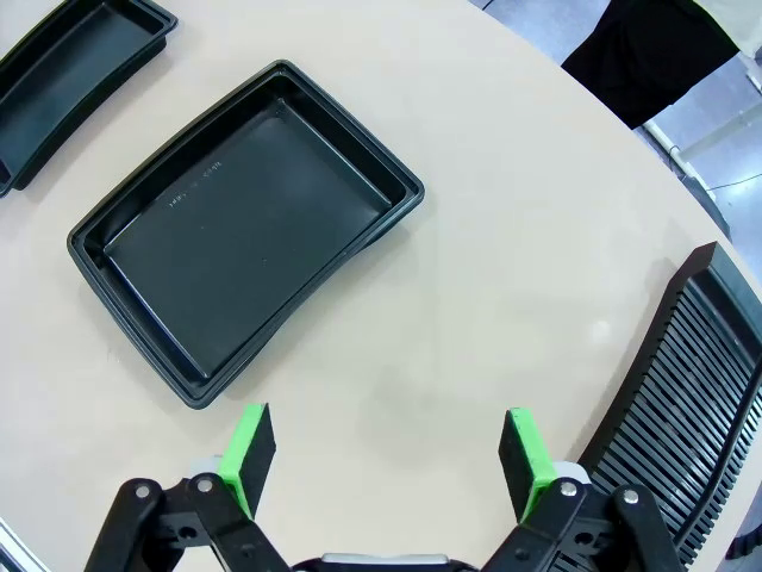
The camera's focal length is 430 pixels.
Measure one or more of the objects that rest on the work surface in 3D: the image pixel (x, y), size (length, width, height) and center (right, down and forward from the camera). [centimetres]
1. black plastic tray: [200, 255]; [18.9, 14.0, 3.1]; [-8.7, -4.1, 25.0] cm

